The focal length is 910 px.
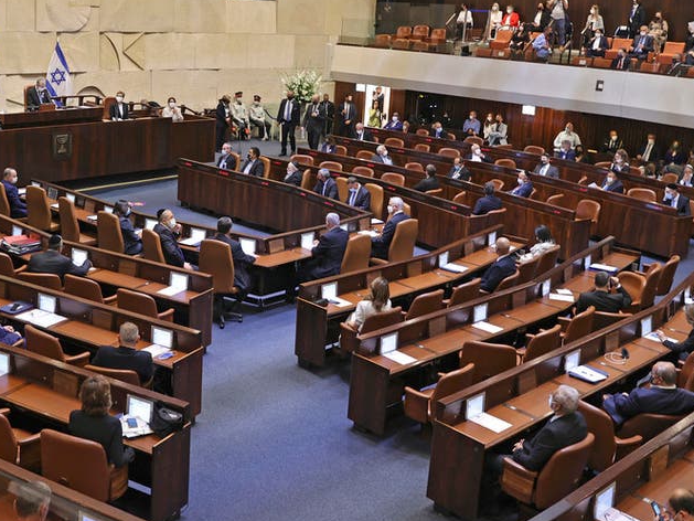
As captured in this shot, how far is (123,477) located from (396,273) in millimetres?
5030

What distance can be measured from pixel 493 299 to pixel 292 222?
5082mm

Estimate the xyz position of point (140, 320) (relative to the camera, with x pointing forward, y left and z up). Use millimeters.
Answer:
(7685, 1757, -514)

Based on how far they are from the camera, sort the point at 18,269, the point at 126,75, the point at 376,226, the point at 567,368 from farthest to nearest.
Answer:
the point at 126,75, the point at 376,226, the point at 18,269, the point at 567,368

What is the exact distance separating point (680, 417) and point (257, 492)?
3186mm

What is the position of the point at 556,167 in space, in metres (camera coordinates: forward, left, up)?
(16.92, -3.76, 1.69)

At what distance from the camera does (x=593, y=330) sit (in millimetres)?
9049

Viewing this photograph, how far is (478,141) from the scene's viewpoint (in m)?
19.1

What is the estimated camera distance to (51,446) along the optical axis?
5.46 m

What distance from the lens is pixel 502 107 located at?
73.9 ft

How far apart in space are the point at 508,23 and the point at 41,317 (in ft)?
57.8

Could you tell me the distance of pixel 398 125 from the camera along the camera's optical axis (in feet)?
67.9

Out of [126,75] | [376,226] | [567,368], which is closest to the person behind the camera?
[567,368]

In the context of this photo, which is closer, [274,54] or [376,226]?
[376,226]

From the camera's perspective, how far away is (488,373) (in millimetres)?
7793

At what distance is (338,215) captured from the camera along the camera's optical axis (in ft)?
39.6

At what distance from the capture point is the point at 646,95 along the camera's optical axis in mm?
18251

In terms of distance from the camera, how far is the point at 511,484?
251 inches

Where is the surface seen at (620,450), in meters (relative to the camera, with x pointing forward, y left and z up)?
(6.89, -1.97, -1.38)

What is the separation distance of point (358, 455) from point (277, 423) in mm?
838

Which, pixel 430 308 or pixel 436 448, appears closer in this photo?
pixel 436 448

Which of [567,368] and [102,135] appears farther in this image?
[102,135]

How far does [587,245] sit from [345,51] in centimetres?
1125
